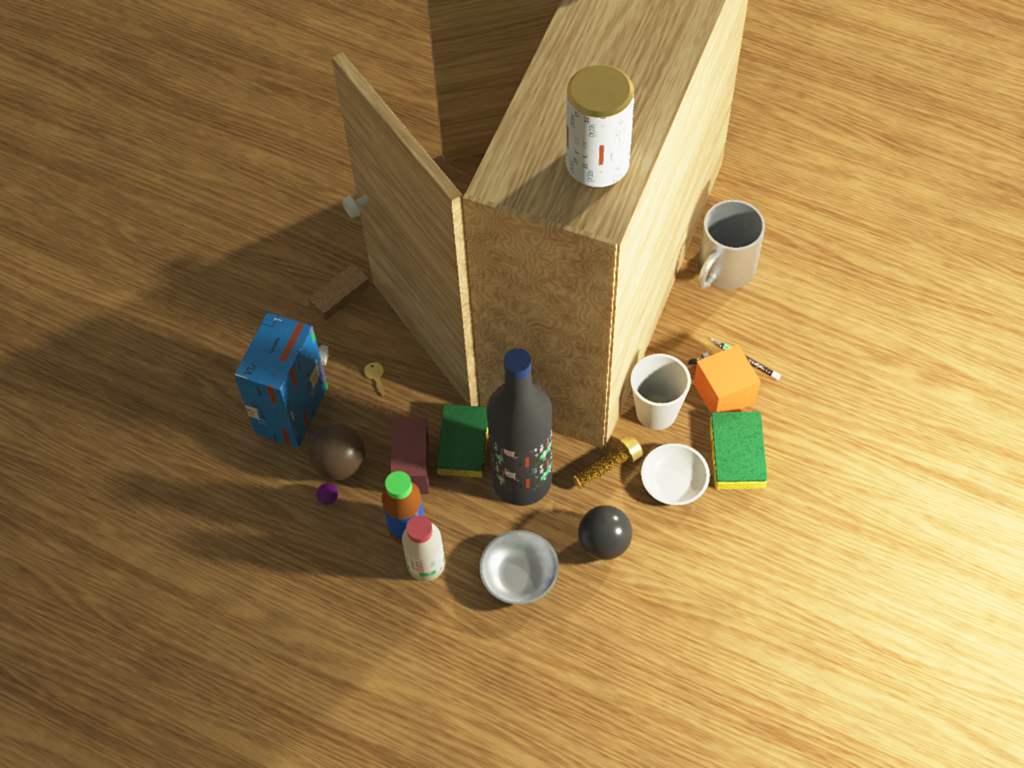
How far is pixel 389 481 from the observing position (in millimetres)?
1820

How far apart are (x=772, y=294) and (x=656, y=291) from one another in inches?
8.26

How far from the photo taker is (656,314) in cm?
203.3

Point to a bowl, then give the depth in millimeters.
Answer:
(519, 567), 1899 millimeters

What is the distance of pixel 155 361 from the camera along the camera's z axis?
80.96 inches

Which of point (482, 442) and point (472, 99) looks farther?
point (472, 99)

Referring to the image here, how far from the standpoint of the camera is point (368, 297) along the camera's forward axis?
2098mm

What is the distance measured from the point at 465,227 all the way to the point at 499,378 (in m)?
0.31

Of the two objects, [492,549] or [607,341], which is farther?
[492,549]

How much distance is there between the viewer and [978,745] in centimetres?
178.4

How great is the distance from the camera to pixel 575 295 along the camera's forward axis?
1687 mm

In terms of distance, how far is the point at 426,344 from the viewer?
2.03 meters

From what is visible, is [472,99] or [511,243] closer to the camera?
[511,243]

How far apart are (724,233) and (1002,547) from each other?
55.2 cm

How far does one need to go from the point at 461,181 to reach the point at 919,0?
2.482 feet

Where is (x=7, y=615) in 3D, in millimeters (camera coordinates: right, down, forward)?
(-614, 282, 1888)

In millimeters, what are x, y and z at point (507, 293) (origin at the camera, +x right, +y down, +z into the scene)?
(-5, -101, 1739)

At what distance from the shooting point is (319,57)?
2303 mm

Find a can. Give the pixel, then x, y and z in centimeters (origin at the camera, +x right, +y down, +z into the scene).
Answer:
[598, 125], at (8.5, -25.3, 151.8)
